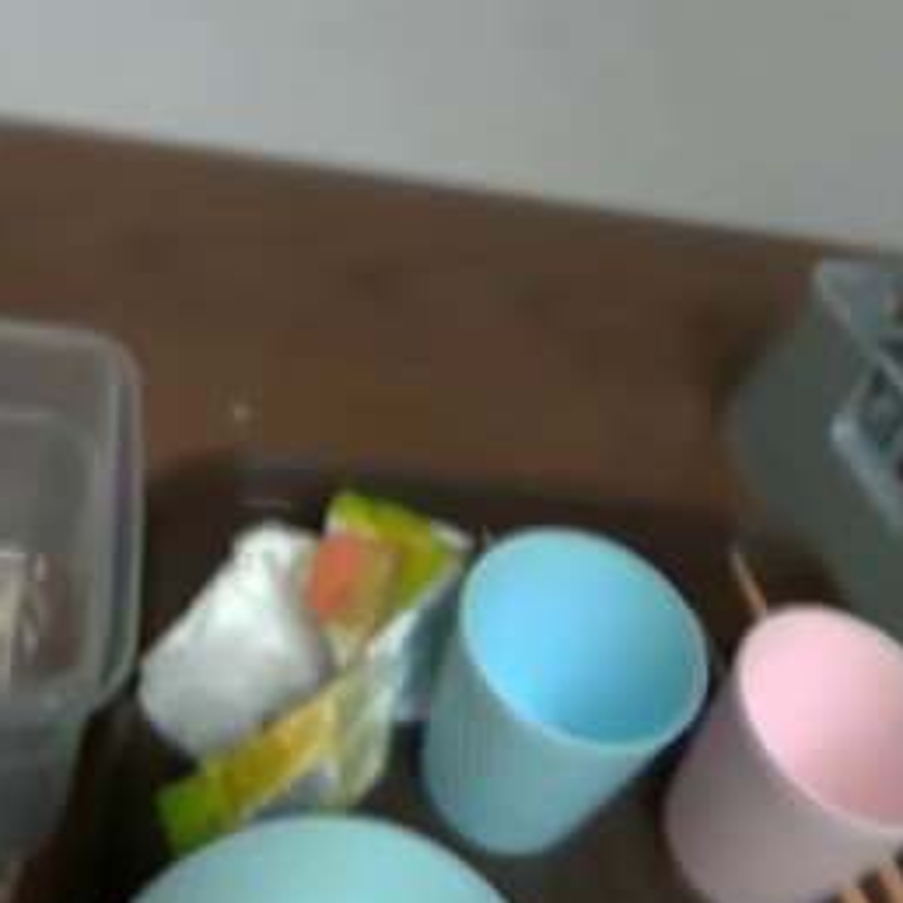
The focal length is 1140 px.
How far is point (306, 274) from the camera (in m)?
0.57
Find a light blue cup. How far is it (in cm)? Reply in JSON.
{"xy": [575, 673], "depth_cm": 37.2}
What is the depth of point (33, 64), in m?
0.57
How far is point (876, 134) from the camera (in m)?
0.72
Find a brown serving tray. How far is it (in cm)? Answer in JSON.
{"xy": [600, 897], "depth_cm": 36.1}
